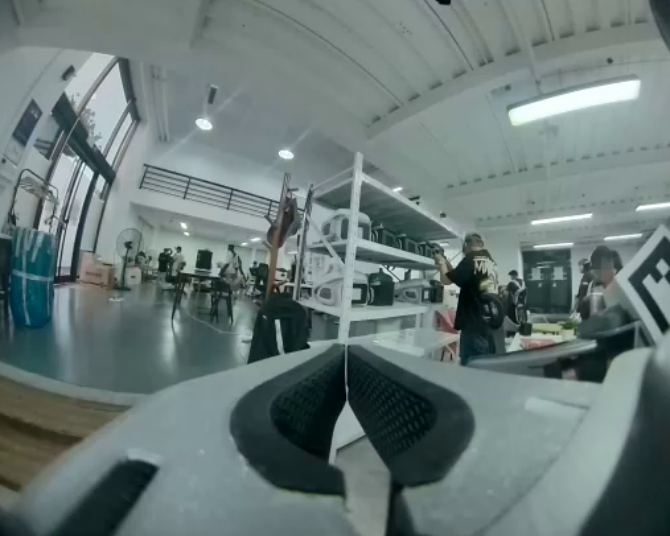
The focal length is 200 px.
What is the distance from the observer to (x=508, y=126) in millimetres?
1385

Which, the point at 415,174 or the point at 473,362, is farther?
the point at 415,174

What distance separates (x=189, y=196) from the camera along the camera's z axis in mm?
5053

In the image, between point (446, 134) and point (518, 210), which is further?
point (518, 210)

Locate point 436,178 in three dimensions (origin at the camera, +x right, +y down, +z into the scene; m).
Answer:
(1.638, -1.421, 2.786)

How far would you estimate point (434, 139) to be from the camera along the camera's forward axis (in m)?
1.921

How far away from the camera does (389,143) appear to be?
2.145m

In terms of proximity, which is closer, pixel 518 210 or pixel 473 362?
pixel 473 362

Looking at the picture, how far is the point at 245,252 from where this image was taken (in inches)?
230.34

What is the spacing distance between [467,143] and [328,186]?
1915mm

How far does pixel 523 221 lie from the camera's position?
3251 millimetres

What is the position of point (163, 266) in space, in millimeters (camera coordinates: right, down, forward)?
(-4511, 42, 4386)

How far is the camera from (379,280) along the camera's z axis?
58.19 inches

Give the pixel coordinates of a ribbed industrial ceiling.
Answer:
(320, 34)

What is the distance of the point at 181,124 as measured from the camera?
404.7 cm

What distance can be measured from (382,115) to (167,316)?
4.153m

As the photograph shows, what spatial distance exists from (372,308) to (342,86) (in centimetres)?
194.3

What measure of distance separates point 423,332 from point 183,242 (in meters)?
6.257
